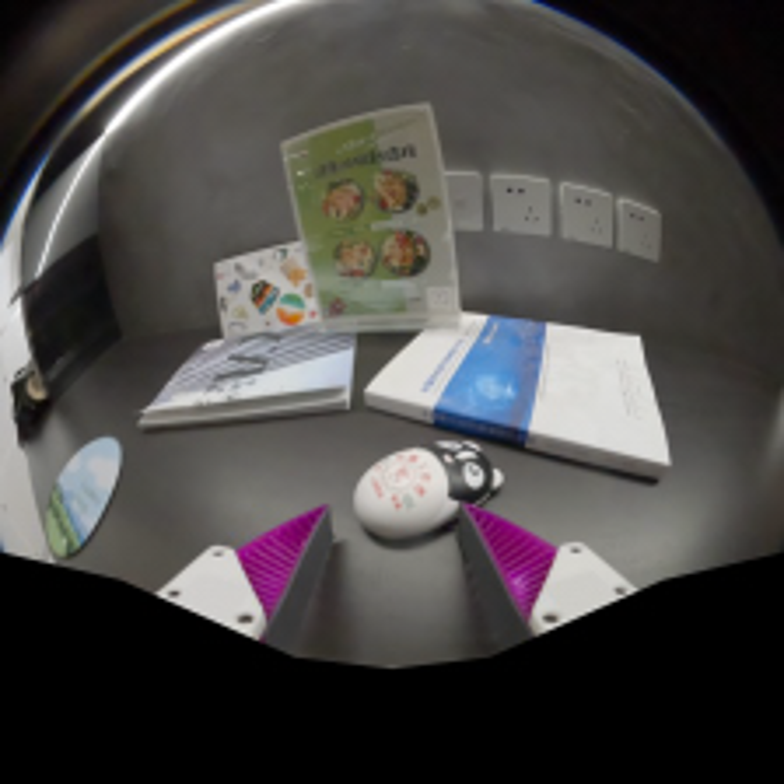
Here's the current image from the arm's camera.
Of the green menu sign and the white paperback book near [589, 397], the white paperback book is less tall.
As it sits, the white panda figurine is 0.05m tall.
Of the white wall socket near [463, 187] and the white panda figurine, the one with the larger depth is the white wall socket.
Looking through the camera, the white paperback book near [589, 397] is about 0.25m away.
